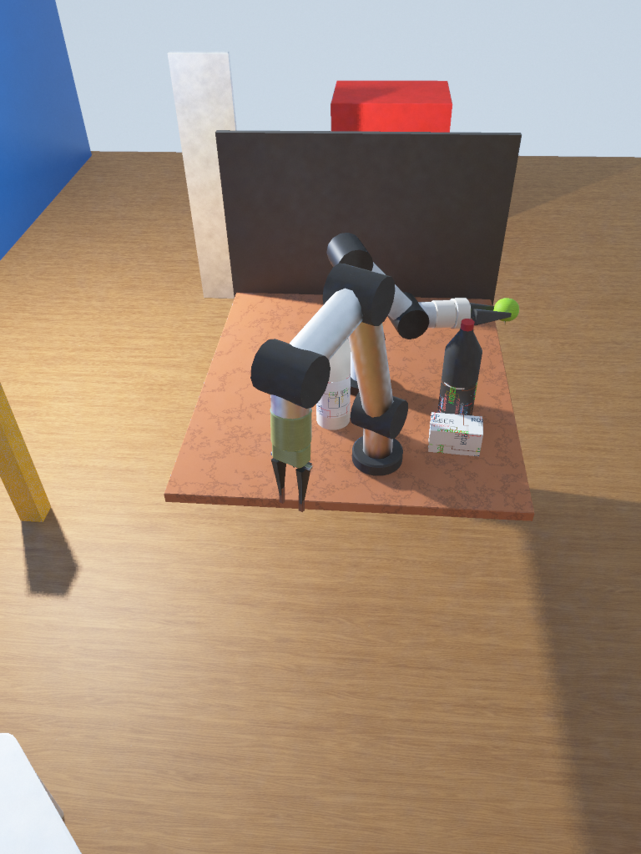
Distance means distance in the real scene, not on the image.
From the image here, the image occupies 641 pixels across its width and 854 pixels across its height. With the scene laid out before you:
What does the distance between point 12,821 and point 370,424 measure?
1143 mm

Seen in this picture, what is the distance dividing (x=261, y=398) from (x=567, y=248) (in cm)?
327.6

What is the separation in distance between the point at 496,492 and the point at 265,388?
69.2 cm

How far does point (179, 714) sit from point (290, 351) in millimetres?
1434

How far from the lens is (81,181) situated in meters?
5.458

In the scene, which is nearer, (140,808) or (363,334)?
(363,334)

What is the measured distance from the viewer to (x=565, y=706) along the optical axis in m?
2.067

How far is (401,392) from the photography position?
1.865 metres

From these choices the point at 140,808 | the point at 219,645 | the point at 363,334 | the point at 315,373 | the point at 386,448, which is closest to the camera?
the point at 315,373

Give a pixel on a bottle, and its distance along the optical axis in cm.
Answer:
[460, 372], 159.6 cm

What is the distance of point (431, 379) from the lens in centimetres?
190.6

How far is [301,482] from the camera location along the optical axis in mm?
1257

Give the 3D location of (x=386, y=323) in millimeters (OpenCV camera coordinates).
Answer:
(210, -329, 2137)

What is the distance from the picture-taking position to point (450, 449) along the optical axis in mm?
1663

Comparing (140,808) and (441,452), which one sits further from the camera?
(140,808)

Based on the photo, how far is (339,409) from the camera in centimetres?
170.9

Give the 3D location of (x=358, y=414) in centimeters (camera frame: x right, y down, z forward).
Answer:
(8.7, -2.8, 154.2)

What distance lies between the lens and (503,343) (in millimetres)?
3578
